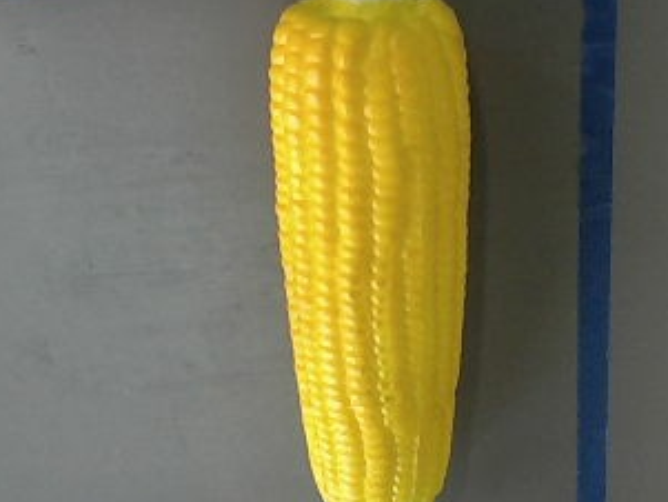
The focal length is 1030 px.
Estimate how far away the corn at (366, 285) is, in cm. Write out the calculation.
True size ≈ 4.6 cm
Opposite edges: (287, 290), (462, 281)
Size in pixels = √((462 − 287)² + (290 − 281)²) = 175 px
Distance from the camera = focal length × true size ÷ size in pixels = 1030 × 4.6 ÷ 175 = 27.1 cm
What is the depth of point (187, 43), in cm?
28.2
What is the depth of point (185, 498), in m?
0.33
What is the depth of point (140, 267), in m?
0.30
